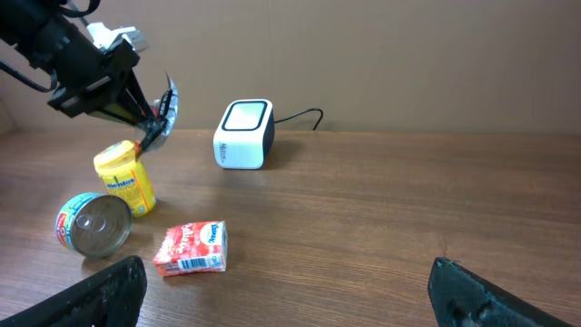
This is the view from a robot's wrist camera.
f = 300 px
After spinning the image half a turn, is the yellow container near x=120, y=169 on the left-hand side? no
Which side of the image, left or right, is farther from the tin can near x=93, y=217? right
